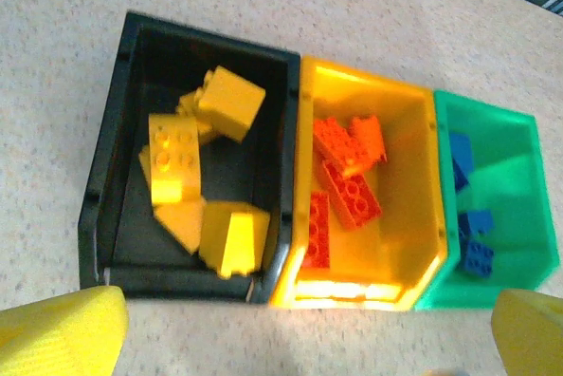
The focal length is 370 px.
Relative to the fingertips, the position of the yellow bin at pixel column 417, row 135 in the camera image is higher.
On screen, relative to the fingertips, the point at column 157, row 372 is lower.
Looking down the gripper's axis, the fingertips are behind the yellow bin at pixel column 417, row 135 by 22 cm.
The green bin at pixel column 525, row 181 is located 33 cm from the end effector's fingertips.
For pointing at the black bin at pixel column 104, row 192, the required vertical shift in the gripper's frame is down.
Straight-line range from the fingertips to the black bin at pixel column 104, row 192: 16 cm.
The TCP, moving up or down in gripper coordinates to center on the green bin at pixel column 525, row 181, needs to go 9 cm down.
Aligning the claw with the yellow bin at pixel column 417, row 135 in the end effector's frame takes 9 cm right and 4 cm down.
